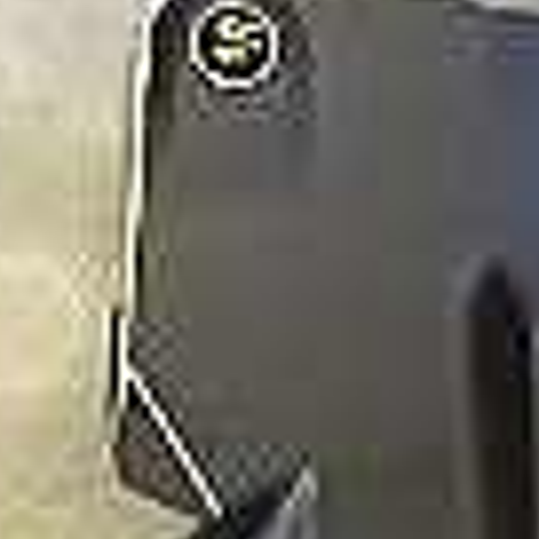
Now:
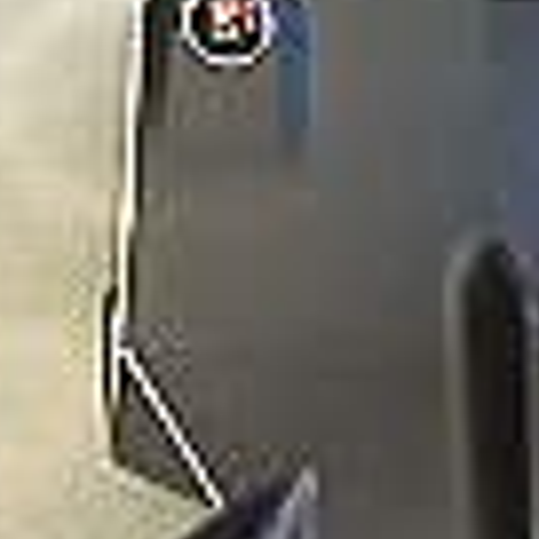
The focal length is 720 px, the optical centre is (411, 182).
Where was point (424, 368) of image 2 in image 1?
[429, 386]
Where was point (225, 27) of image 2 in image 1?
[233, 51]
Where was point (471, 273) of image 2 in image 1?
[477, 290]
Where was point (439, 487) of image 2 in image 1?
[446, 505]
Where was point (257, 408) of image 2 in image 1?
[264, 426]
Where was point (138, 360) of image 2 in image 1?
[146, 379]
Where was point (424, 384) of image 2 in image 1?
[429, 402]
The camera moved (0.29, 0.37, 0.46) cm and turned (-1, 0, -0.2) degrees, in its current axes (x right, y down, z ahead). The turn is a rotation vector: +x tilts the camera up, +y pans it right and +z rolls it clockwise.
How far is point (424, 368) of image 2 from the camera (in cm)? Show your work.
Match in image 1: (429, 386)
Lens distortion: small
Without the rotation = (429, 386) rotated by (1, 0, 0.2) degrees = (428, 373)
Parallax in y = 373 - 368 = 5 px, too small to triangulate
Depth by eye ≈ 42.5 cm
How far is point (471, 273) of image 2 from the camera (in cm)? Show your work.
Match in image 1: (477, 290)
Lens distortion: small
Without the rotation = (477, 290) rotated by (1, 0, 0.2) degrees = (476, 277)
Parallax in x = 476 - 471 = 5 px, too small to triangulate
Depth by eye ≈ 44.1 cm
